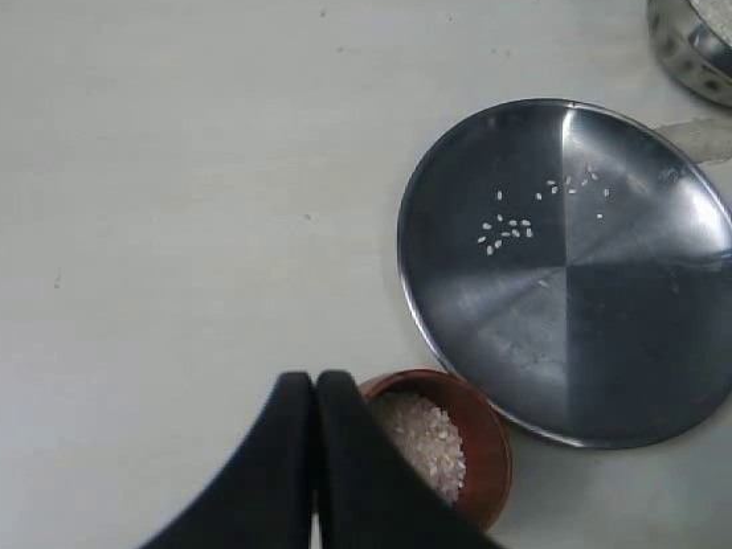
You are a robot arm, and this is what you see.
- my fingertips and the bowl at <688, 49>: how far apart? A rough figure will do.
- about 38 cm
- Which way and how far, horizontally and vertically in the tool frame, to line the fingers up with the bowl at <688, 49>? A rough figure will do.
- right 22 cm; up 5 cm
